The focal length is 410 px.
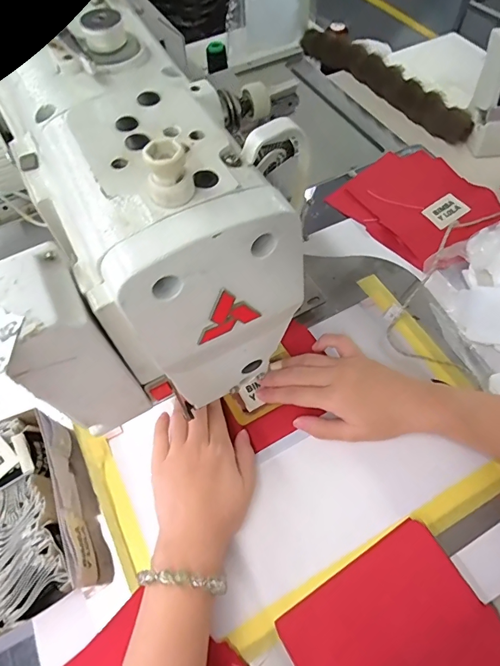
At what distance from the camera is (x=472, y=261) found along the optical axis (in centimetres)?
45.0

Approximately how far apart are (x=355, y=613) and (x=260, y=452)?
14.4 centimetres

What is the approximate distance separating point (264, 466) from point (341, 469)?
7.0 centimetres

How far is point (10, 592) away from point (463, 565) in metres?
0.36

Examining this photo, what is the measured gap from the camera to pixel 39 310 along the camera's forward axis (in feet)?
0.56

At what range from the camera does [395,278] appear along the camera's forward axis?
1.562ft

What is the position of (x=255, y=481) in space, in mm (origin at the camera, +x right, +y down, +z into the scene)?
(5, 131, 362)

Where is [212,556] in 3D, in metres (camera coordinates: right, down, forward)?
(-0.028, 0.169, 0.310)

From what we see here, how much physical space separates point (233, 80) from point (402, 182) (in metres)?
0.35

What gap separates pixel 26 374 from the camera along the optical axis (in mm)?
187

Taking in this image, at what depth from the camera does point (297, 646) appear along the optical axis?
0.31m

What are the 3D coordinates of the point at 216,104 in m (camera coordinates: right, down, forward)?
(-0.019, -0.131, 0.234)

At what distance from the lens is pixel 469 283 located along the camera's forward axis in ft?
1.49

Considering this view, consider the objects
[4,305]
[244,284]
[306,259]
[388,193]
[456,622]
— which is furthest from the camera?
[388,193]

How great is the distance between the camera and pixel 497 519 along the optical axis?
35.4 centimetres

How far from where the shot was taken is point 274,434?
0.38 metres

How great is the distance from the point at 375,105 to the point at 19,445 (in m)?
0.70

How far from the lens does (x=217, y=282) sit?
0.20 metres

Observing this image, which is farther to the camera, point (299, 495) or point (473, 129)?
point (473, 129)

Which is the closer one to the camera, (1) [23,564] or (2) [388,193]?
(1) [23,564]

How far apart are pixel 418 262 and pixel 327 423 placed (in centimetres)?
23.4

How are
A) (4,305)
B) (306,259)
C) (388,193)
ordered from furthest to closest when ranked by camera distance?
1. (388,193)
2. (306,259)
3. (4,305)
